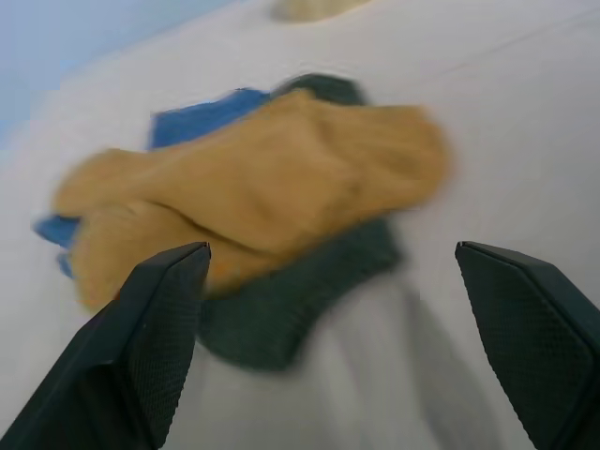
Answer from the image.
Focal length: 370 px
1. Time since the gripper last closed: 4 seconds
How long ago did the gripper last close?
4 seconds ago
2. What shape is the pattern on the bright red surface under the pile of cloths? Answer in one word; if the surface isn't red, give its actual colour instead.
White
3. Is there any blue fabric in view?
Yes, there is.
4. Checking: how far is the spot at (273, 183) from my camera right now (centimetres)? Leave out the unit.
15.5
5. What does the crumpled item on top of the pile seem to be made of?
Soft fabric
